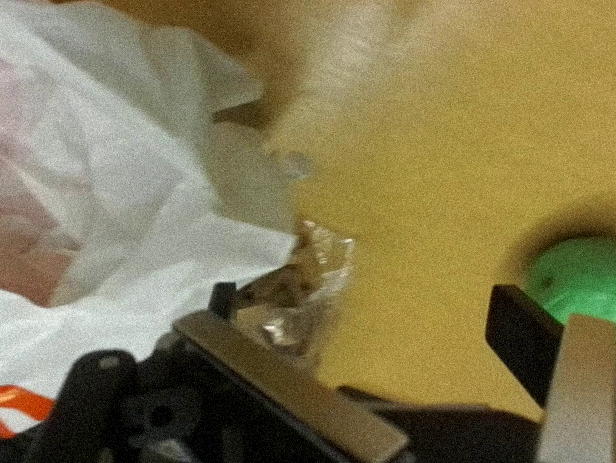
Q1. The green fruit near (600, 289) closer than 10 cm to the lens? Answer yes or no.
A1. No.

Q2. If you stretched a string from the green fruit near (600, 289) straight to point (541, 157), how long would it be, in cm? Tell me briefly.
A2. approx 9.0 cm

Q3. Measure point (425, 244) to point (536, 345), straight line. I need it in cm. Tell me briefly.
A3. About 21.5 cm.

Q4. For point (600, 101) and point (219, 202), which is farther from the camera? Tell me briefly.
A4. Point (600, 101) sits farther back.

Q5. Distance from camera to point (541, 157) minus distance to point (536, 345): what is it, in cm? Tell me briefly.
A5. Around 16.2 cm deeper.

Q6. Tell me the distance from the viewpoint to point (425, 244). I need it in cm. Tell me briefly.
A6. I'd say 35.2 cm.

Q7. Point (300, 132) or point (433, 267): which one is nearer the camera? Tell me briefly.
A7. Closer: point (300, 132)

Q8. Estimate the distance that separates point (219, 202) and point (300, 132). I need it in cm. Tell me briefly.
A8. Just about 11.2 cm.

